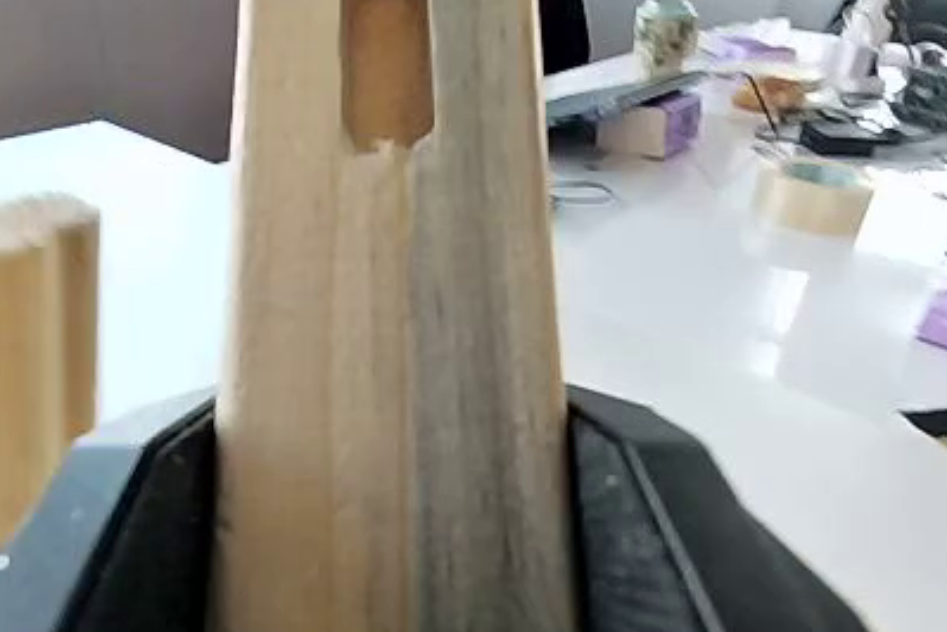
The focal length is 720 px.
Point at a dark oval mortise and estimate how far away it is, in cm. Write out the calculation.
Location: (388, 34)
Edges: (340, 34), (428, 34)
Apparent size = 428 - 340 = 88 px
Physical size ≈ 1.1 cm
Distance = focal length × physical size / apparent size = 720 × 1.1 / 88 = 9.0 cm
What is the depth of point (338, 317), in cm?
8.4
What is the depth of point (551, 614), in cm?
7.5
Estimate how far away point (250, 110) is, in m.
0.092
